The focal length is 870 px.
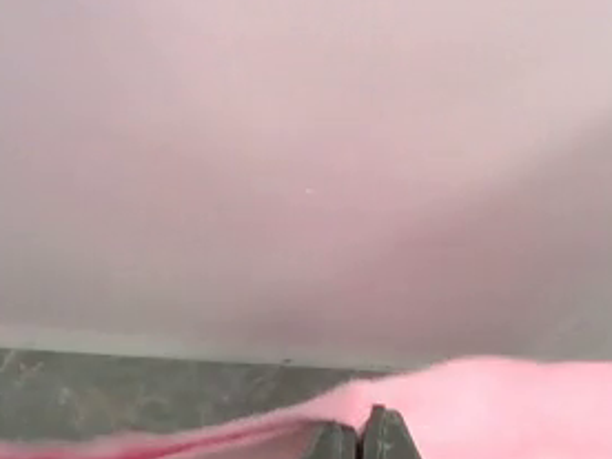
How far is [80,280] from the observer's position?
2.165 feet

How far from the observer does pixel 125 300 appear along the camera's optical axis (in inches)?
27.11

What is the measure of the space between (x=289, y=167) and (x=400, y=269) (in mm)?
167

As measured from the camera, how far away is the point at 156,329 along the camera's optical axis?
724 mm

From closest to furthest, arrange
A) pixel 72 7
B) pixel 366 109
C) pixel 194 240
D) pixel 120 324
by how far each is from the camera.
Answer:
1. pixel 72 7
2. pixel 366 109
3. pixel 194 240
4. pixel 120 324

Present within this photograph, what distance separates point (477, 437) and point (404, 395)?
0.085 feet

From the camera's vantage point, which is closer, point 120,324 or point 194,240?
point 194,240

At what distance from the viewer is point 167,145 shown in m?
0.58

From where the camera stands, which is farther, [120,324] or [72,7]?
[120,324]

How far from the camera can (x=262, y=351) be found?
778 millimetres

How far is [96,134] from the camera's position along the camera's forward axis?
560 millimetres

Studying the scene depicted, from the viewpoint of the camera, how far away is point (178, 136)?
575 millimetres

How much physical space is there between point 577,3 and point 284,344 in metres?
0.39

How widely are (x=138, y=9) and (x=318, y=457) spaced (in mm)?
422

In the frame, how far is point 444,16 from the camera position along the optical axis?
1.786 feet

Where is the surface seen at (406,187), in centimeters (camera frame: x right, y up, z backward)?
(7.7, 3.1, -65.9)

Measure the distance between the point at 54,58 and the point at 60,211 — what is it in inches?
4.97

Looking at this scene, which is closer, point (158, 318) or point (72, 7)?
point (72, 7)

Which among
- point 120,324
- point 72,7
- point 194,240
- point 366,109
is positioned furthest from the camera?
point 120,324

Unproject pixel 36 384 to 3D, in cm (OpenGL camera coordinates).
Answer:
(-20.5, -11.9, -66.9)

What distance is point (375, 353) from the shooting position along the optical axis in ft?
2.71

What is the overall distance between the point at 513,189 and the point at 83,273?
1.104 ft

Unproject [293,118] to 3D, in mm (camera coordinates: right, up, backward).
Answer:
(-7, 71, -583)
